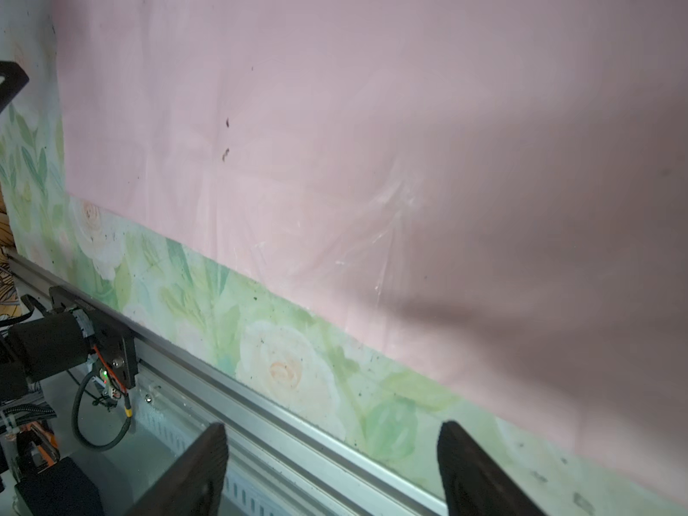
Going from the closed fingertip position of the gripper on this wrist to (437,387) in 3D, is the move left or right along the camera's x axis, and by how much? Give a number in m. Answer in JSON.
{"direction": "right", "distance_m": 0.051}

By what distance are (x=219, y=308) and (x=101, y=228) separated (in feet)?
0.598

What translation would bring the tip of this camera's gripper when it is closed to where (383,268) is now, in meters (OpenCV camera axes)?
(0.024, -0.049, 0.055)

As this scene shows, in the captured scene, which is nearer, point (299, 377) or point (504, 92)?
point (504, 92)

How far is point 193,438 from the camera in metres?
0.274

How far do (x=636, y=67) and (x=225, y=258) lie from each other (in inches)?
8.31

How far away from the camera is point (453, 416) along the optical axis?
14.1 cm

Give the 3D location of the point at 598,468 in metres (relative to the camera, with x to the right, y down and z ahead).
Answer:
(0.103, 0.079, 0.116)

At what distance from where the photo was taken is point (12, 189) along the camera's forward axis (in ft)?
1.323

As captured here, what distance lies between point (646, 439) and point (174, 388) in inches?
13.09

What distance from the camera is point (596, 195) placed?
10.4cm

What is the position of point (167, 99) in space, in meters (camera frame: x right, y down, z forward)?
(-0.123, -0.103, 0.202)

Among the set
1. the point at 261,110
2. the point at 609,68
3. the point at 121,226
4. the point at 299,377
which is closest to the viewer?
the point at 609,68

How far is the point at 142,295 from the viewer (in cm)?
27.3

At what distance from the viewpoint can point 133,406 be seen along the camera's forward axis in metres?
0.329

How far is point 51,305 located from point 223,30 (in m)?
0.485

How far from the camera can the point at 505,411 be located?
13.0 centimetres

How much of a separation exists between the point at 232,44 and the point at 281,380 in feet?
0.643

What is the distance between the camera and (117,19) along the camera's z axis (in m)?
0.213

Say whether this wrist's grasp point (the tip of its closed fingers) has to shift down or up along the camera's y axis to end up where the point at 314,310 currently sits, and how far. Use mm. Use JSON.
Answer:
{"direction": "up", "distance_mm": 25}

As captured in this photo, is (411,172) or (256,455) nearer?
(411,172)

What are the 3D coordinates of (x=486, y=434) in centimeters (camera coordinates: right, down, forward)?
(6.7, 7.8, 13.5)

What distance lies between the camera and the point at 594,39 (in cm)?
9.8

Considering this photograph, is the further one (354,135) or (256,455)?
(256,455)

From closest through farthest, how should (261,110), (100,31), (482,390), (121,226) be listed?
(482,390), (261,110), (100,31), (121,226)

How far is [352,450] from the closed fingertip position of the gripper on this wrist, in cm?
10.5

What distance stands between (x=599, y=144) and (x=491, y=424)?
114mm
